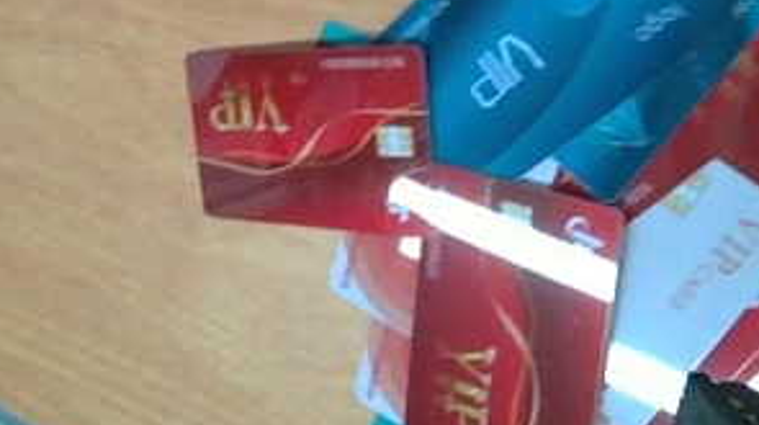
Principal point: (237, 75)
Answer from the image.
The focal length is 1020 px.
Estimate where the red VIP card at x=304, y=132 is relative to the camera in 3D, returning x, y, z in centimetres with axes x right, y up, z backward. 2.0, -1.7, -29.9
